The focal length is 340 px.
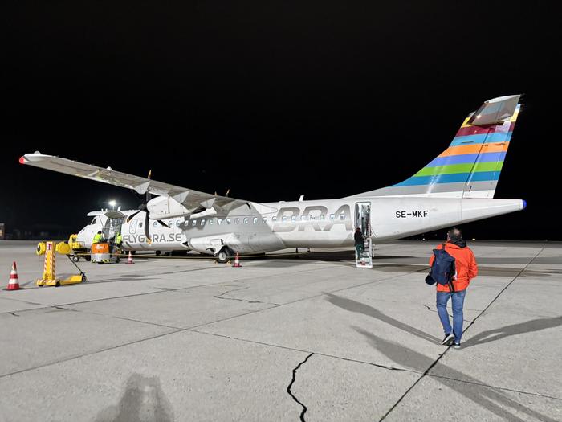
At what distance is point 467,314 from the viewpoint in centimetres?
639

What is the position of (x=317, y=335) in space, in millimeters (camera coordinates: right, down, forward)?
(552, 1880, 5156)

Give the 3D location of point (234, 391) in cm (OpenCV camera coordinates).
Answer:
(-46, 175, 332)

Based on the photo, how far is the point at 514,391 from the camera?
10.8 ft

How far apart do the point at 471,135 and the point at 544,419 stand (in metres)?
13.1

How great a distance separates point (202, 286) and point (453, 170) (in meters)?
10.9

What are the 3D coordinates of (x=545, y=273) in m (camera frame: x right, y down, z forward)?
(9.55, 2.26, 12.33)

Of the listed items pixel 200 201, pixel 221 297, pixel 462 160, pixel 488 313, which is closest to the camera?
pixel 488 313

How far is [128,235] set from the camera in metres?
20.9

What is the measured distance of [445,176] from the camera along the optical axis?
14.2 m

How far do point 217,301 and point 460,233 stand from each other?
5.19 meters

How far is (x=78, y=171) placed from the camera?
13859 mm

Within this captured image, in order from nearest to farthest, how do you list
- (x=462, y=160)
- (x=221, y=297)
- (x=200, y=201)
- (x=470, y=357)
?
1. (x=470, y=357)
2. (x=221, y=297)
3. (x=462, y=160)
4. (x=200, y=201)

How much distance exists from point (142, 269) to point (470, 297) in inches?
482

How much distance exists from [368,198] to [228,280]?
26.6 feet

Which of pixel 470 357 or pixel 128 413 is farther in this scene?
pixel 470 357

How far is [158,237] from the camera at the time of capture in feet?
66.0

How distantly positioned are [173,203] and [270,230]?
16.7 ft

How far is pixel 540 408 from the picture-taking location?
2.97 meters

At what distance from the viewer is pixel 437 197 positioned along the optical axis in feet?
46.8

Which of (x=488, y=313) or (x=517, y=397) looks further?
(x=488, y=313)

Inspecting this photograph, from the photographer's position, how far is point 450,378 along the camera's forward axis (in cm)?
362
